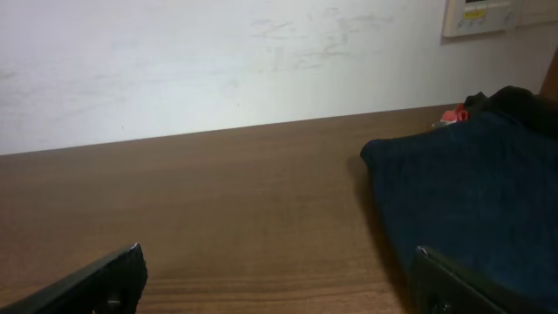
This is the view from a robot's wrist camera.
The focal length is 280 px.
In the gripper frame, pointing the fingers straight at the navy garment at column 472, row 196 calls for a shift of 9.4 in right and 4.6 in down.
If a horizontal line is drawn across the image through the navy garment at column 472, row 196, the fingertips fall below it.
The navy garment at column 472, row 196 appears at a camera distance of 13.5 in.
